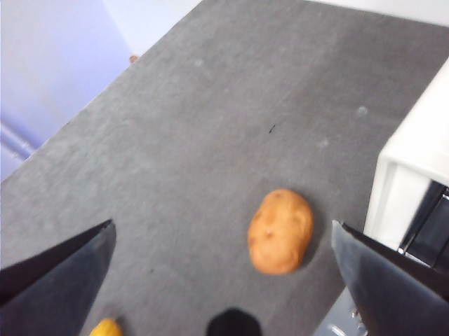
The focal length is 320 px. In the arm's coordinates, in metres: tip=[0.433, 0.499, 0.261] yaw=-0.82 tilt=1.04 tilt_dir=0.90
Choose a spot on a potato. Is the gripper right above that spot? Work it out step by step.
Potato: at (280, 229)
Spot straight below the gripper: (281, 330)
Offset right in the picture ≈ 0.013 m
Offset up in the picture ≈ 0.077 m
Picture right, in the arm's axes = (cos(yaw), sin(yaw)) = (cos(-0.82), sin(-0.82)) = (0.682, -0.731)
Picture up, in the arm's axes = (-sin(yaw), cos(yaw)) = (0.731, 0.682)
Move = offset right × picture right + offset up × picture up = 0.013 × (0.682, -0.731) + 0.077 × (0.731, 0.682) = (0.065, 0.043) m
Goal = tip + move = (0.433, 0.499) + (0.065, 0.043) = (0.498, 0.542) m
Length of the move = √(0.065² + 0.043²) = 0.078 m
Lined up (within 0.02 m)? 0.078 ≥ 0.02, so no
